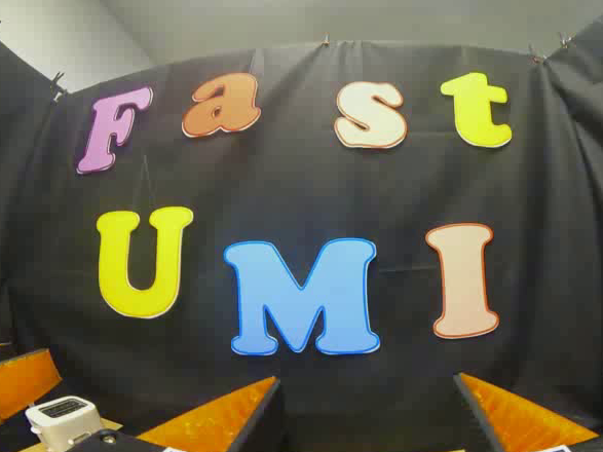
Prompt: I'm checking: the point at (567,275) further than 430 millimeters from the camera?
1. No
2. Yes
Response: 2

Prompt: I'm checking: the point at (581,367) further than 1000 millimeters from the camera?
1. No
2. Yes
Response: 1

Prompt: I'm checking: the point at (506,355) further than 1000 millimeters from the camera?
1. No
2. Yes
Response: 1

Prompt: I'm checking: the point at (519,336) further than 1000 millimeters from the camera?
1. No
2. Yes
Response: 1

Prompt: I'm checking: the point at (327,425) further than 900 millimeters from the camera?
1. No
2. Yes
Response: 1

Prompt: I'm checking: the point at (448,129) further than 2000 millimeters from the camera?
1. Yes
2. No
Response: 2

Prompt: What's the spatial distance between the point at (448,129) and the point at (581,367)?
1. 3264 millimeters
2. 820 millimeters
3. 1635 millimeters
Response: 2

